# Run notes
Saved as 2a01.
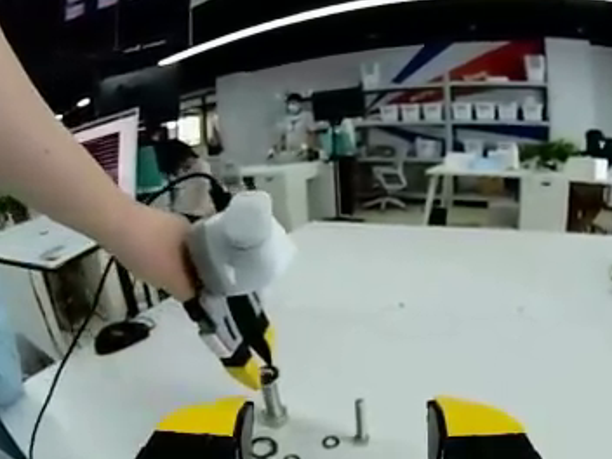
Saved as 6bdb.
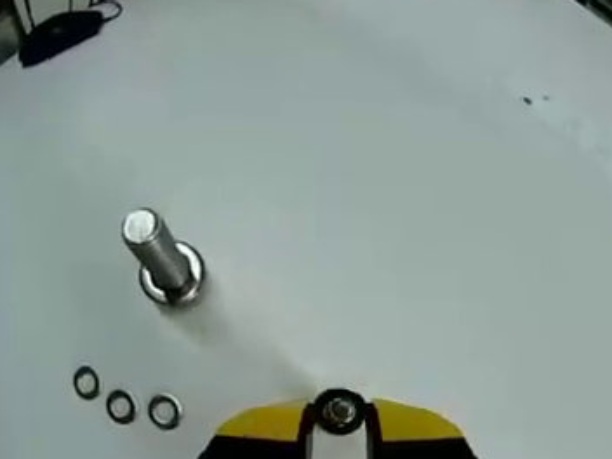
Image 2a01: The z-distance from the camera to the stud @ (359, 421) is 0.3 m.
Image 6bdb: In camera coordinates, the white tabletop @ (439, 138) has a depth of 0.3 m.
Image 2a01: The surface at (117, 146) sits 0.8 m from the camera.
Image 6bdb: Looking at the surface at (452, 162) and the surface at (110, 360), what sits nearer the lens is the surface at (110, 360).
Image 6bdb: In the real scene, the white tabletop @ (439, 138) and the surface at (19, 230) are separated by 0.3 m, point to point.
